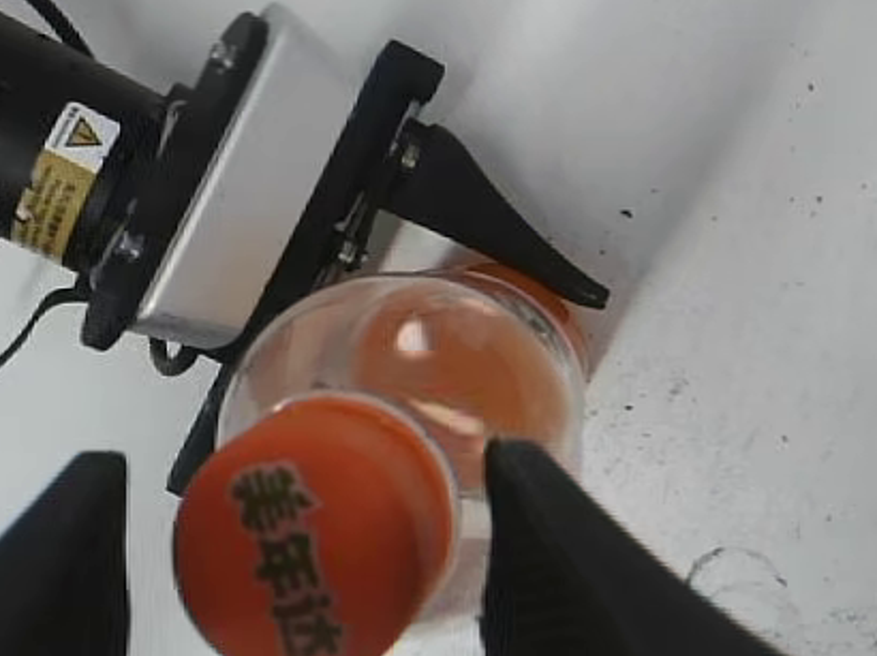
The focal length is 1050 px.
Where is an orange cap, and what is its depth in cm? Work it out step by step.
Position in the image: (315, 526)
Endpoints: (210, 642), (417, 435)
Apparent size = √((417 - 210)² + (642 - 435)²) = 293 px
Actual size ≈ 3.3 cm
Distance from the camera = focal length × actual size / apparent size = 1050 × 3.3 / 293 = 11.8 cm
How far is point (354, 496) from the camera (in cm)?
11.3
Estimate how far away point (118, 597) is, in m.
0.111
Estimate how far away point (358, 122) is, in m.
0.293
